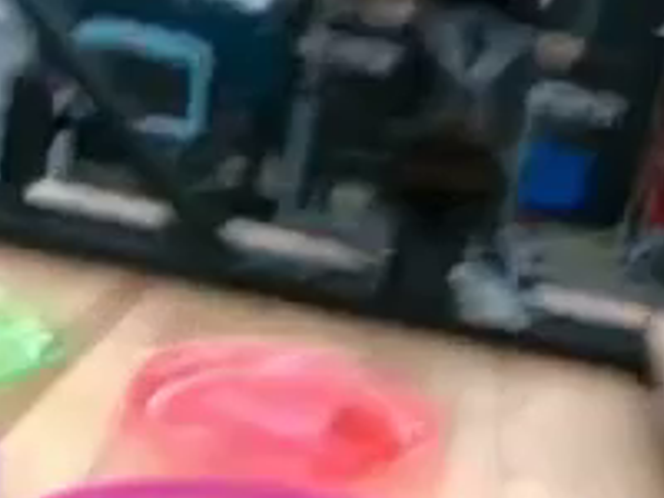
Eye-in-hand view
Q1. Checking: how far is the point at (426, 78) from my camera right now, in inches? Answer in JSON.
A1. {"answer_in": 21.7}

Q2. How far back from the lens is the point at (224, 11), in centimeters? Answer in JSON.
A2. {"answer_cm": 265.0}

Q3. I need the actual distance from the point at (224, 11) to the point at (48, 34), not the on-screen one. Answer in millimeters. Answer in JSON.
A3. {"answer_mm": 1971}

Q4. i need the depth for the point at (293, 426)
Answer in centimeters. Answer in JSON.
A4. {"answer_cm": 56.1}

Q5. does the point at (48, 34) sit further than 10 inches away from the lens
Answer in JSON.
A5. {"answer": true}

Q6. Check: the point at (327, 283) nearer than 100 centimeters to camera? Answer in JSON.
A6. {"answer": true}

